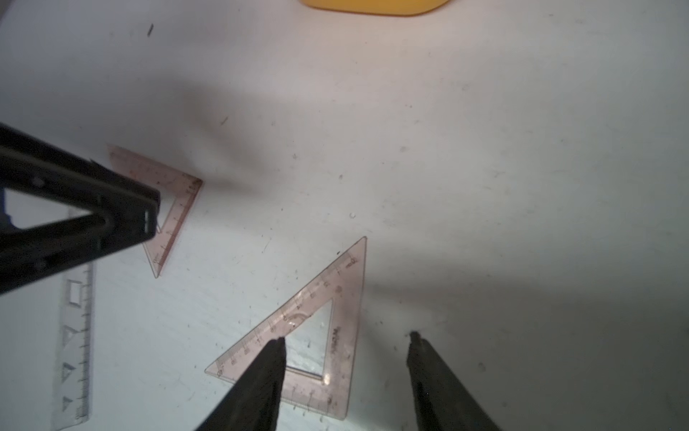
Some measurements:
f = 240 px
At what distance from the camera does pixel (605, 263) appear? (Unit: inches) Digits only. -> 4.3
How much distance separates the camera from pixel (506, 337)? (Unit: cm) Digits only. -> 11.2
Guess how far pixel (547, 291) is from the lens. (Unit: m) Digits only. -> 0.112
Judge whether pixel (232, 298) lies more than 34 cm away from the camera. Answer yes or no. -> no
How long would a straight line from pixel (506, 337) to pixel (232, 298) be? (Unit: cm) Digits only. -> 14.8
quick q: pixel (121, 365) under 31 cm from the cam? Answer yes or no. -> yes
